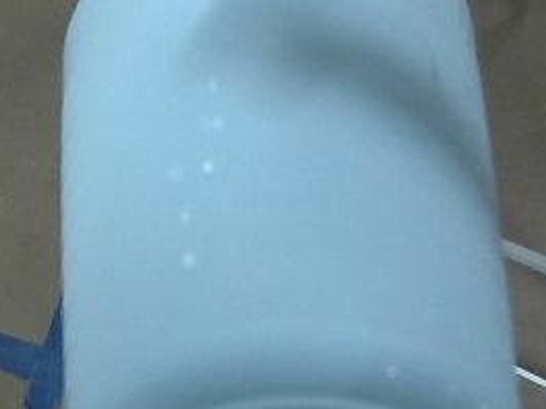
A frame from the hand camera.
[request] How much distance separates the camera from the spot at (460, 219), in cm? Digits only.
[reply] 12.4
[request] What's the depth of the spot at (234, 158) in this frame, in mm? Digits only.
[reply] 122
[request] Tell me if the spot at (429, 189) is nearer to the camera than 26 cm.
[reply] yes
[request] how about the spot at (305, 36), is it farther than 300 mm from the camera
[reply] no
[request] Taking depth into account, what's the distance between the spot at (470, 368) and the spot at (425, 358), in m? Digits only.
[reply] 0.006
